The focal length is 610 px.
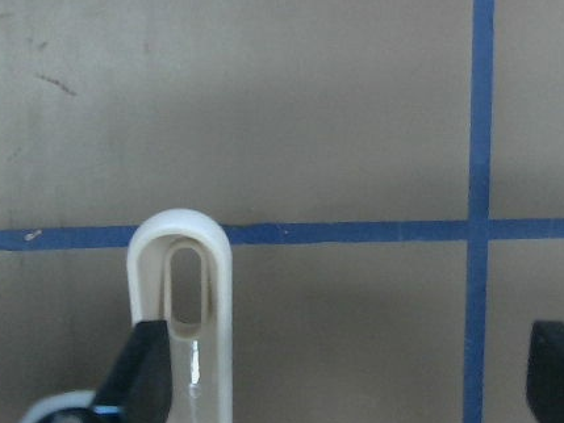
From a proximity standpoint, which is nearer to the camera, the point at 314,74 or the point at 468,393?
the point at 314,74

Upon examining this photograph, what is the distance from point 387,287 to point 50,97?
6.85 inches

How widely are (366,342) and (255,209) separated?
0.267 feet

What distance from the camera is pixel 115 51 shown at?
0.268m

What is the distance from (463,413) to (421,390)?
0.077ft

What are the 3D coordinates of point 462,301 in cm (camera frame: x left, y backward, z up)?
(-8.5, -28.4, -4.2)

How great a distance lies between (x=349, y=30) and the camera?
0.268m

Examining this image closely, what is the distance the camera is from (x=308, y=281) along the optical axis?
0.927 feet

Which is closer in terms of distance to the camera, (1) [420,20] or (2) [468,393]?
(1) [420,20]

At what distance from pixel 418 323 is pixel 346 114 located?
10.4 cm

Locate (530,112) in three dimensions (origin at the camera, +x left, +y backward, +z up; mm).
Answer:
(-113, -273, 45)

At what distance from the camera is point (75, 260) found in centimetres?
28.0

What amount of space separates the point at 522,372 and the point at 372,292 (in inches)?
3.26

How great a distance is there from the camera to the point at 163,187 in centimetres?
27.6

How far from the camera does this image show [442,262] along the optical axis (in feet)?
0.925

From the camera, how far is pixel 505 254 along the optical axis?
0.282 meters

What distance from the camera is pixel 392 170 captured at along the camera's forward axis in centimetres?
27.6

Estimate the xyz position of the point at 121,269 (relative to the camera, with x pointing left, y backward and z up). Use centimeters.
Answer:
(7.3, -28.1, -2.7)

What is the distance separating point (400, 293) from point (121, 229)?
0.432 ft

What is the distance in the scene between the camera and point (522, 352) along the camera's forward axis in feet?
0.944
